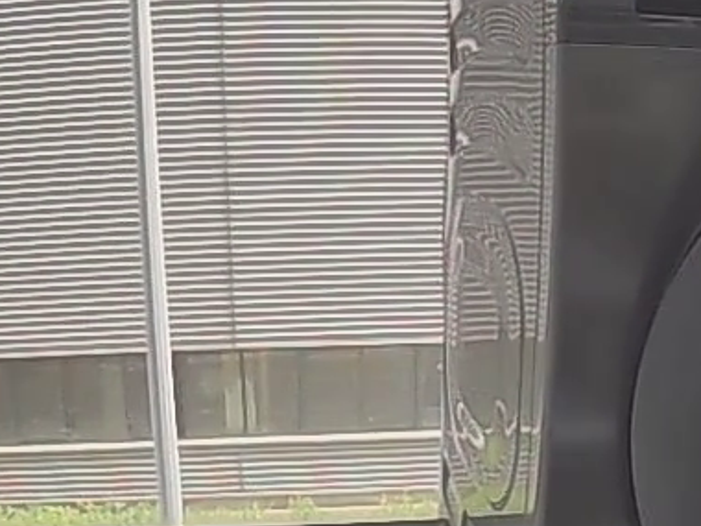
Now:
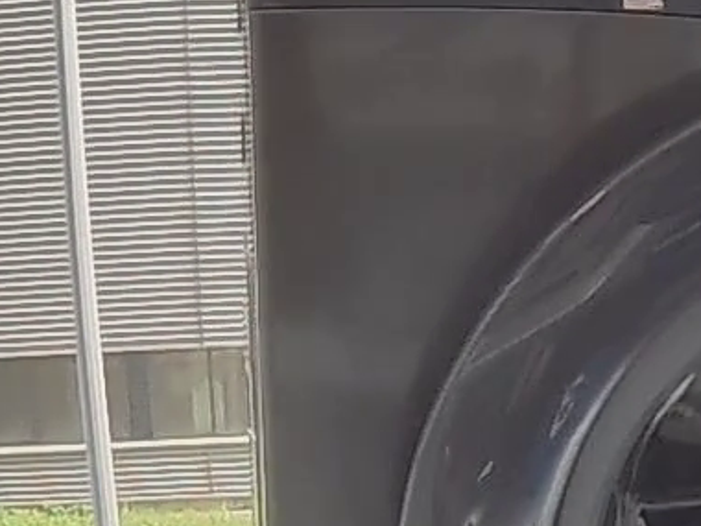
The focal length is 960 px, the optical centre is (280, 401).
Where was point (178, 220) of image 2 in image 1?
[345, 199]
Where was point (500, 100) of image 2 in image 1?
[700, 106]
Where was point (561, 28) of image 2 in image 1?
out of view
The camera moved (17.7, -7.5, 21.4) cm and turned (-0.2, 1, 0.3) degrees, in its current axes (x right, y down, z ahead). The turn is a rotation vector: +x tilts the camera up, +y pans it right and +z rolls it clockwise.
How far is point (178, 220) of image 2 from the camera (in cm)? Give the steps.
Same point in image 1: (345, 199)
Lens distortion: small
With the camera's turn undone = (345, 199) rotated by (0.2, -1, -0.3) degrees = (327, 195)
Shift in x = 327 − 178 = 149 px
Pixels from centre = 327 − 280 = 47 px
Depth = (focal length × move right − pixels from centre × move ahead) / shift = (960 × 17.7 − 47 × 21.4) / 149 = (16992 − 1005.8) / 149 = 15986.2 / 149 = 107.3 cm
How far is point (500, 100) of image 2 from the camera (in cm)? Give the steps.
Same point in image 1: (700, 106)
Lens distortion: too large to triangulate
Depth by eye ≈ 38.9 cm
